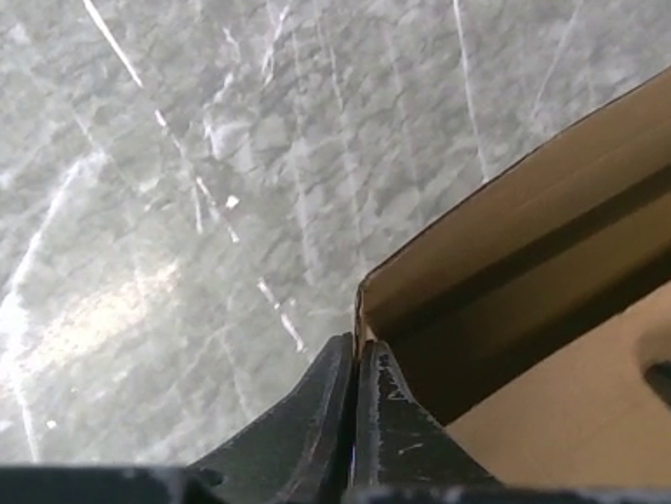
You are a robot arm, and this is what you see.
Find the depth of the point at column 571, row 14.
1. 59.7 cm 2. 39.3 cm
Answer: 2
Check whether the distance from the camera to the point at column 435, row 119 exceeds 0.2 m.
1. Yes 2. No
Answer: 1
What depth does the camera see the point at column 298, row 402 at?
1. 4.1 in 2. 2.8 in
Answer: 1
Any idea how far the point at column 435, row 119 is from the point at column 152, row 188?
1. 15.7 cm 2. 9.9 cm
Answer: 1
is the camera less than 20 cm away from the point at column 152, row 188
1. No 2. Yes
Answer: 1
